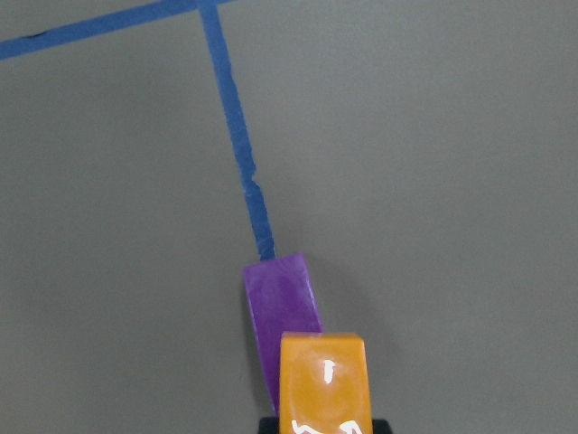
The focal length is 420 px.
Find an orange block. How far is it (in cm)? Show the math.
Location: (323, 400)
Edges: (280, 383), (368, 383)
Size in pixels = 368 − 280 = 88 px
Real size ≈ 3.2 cm
Depth = focal length × real size ÷ size in pixels = 420 × 3.2 ÷ 88 = 15.3 cm
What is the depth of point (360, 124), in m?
0.228
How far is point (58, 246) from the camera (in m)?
0.226
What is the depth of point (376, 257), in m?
0.225
